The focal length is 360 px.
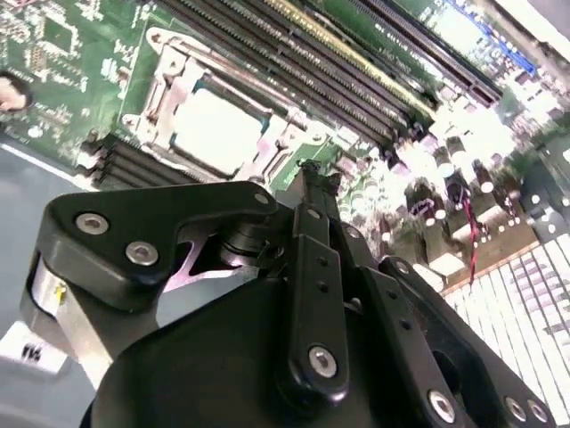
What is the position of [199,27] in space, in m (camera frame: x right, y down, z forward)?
(-0.039, -0.085, 0.161)

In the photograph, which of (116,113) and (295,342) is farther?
(116,113)

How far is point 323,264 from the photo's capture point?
0.093m

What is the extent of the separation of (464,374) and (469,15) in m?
0.136

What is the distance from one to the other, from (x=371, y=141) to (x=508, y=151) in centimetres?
7.1

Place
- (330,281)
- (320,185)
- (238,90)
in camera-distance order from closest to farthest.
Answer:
1. (330,281)
2. (320,185)
3. (238,90)

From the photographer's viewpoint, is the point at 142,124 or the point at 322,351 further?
the point at 142,124

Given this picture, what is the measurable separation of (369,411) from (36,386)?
0.172m

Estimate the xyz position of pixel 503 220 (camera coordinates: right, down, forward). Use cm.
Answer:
(12.3, 0.5, 19.5)

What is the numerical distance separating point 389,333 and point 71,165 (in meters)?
0.238

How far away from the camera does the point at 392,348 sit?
0.074 m

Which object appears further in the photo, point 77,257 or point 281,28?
point 281,28

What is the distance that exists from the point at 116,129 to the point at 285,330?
0.189 m

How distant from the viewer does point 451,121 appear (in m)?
0.177

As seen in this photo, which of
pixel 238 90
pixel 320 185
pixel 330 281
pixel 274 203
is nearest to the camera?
pixel 330 281

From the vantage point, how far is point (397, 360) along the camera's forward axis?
71 mm

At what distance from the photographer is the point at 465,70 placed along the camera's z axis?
0.151 meters

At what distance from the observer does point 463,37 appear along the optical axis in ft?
0.490

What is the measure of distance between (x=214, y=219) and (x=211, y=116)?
10.6cm

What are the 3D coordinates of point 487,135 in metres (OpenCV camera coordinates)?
(0.104, -0.039, 0.179)

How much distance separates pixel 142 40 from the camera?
172mm

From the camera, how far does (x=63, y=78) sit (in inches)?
7.59

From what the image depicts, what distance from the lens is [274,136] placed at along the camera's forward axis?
0.192 meters
